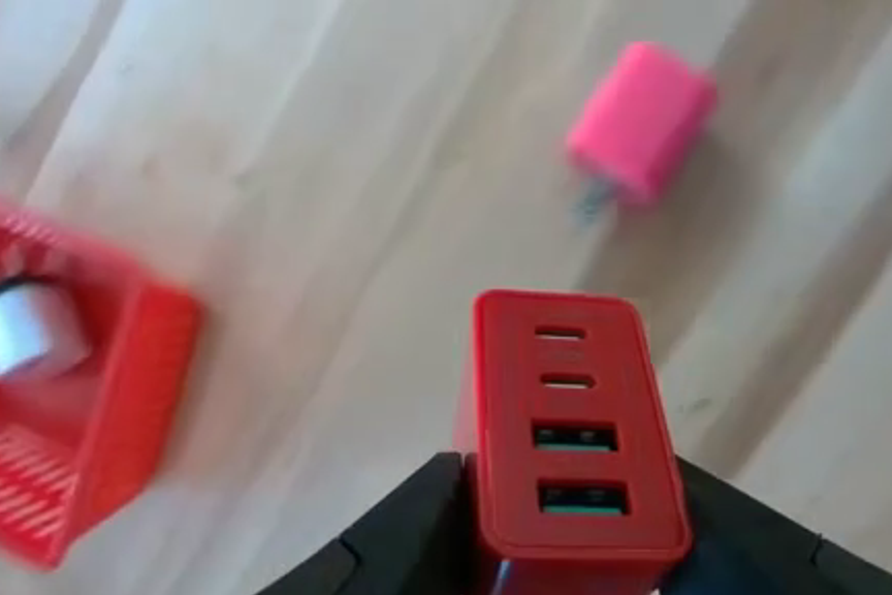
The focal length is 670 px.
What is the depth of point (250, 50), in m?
0.27
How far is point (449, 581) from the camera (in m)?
0.09
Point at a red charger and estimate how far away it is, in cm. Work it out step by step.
Location: (583, 529)
Opposite edges: (472, 486), (679, 489)
Span in pixels = √((679 − 472)² + (489 − 486)²) = 207 px
Actual span ≈ 2.7 cm
Depth = focal length × actual span ÷ span in pixels = 670 × 2.7 ÷ 207 = 8.7 cm
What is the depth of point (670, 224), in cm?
23.7
